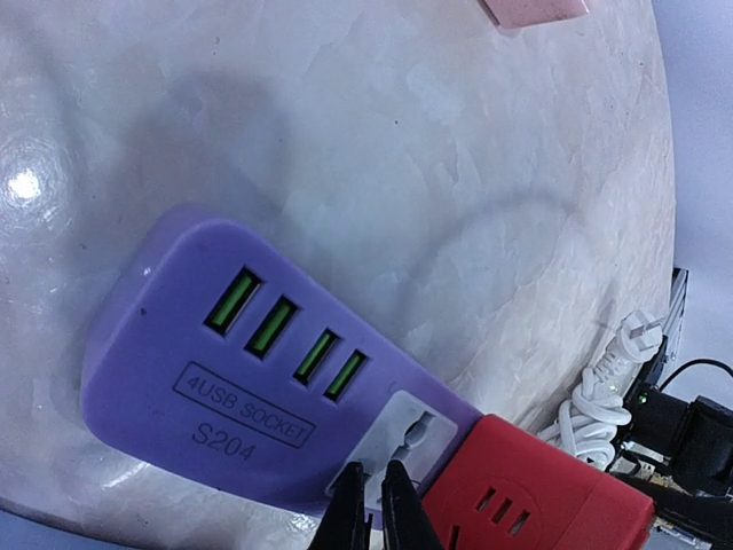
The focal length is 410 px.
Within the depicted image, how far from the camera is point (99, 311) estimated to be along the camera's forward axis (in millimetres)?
78

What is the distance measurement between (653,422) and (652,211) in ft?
0.709

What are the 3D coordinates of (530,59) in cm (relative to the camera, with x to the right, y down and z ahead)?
(7.0, -9.4, 14.8)

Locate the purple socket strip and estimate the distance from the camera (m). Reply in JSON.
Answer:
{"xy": [136, 355], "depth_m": 0.058}

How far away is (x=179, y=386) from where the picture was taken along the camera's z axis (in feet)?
0.206

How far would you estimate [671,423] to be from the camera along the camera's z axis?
30.9 cm

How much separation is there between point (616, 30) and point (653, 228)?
0.178 m

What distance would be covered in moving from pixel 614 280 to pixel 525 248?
0.132m

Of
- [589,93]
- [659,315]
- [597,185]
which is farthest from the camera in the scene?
[659,315]

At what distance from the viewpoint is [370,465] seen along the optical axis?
0.318ft

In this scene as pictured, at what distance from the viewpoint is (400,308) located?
0.134 m

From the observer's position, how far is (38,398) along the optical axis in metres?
0.073

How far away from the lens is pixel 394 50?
0.110 m

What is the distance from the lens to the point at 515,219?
0.162 meters

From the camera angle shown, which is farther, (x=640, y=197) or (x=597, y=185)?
(x=640, y=197)

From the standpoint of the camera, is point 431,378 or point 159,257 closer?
point 159,257

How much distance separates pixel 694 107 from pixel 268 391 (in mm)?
473

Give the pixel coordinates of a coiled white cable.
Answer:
[596,401]

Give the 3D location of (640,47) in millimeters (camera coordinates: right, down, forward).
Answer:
(210, -175, 226)
